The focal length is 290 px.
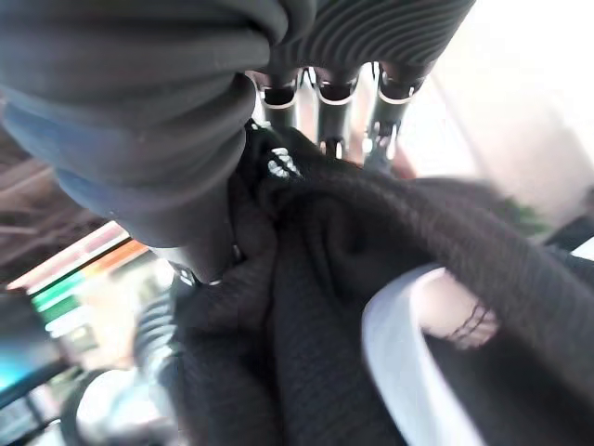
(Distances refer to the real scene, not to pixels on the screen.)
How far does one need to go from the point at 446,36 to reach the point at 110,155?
0.082 meters

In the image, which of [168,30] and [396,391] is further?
[396,391]

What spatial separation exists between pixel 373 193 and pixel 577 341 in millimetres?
53

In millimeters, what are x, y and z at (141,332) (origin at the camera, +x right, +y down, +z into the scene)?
(-64, 43, 134)

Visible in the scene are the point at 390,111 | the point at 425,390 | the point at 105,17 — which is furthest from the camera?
the point at 390,111

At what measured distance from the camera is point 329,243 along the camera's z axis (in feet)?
0.252

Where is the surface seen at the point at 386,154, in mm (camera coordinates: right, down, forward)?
(51, -41, 145)

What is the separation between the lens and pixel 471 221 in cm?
7.2

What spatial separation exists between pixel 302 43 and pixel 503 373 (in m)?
0.092

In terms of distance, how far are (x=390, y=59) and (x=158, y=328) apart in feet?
0.413

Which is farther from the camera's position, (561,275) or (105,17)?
(561,275)

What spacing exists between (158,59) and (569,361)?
9.5 centimetres

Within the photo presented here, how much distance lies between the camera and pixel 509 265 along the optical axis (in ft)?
0.223

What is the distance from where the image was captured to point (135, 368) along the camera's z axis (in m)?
0.148

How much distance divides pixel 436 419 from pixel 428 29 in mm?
87

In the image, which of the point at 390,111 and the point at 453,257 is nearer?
the point at 453,257

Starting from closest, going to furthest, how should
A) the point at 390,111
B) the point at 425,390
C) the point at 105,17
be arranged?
1. the point at 105,17
2. the point at 425,390
3. the point at 390,111

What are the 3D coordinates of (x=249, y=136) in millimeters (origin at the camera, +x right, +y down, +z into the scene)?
(-10, -31, 89)

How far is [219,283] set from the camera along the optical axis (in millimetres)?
76

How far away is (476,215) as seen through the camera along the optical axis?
0.073m

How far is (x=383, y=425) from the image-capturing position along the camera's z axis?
0.197ft

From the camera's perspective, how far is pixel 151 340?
125mm

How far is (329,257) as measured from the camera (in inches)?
3.00
